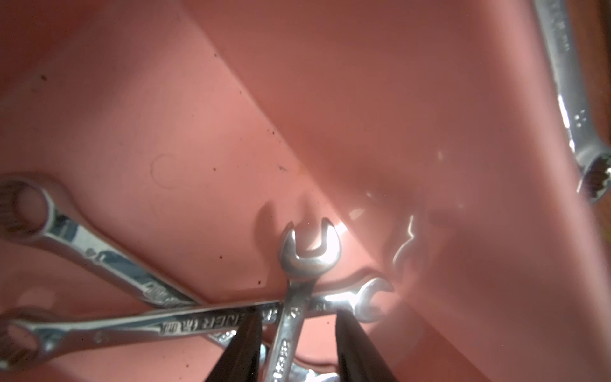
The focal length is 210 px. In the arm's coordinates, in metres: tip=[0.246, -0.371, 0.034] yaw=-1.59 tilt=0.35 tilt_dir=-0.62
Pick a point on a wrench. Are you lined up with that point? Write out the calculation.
Wrench: at (311, 265)
Spot straight below the gripper: (298, 299)
Offset right in the image ≈ 0.006 m
Offset up in the image ≈ 0.017 m
Image right, in the arm's axes = (cos(yaw), sin(yaw)) = (cos(-1.59), sin(-1.59)) = (-0.019, -1.000)
Image up, in the arm's axes = (-sin(yaw), cos(yaw)) = (1.000, -0.019)
Move = offset right · image right + offset up · image up = 0.006 · (-0.019, -1.000) + 0.017 · (1.000, -0.019) = (0.017, -0.006) m
New position = tip + move = (0.246, -0.371) + (0.017, -0.006) = (0.263, -0.377) m
Length of the move = √(0.017² + (-0.006)²) = 0.018 m
Lined up (within 0.02 m)? 0.018 < 0.02, so yes
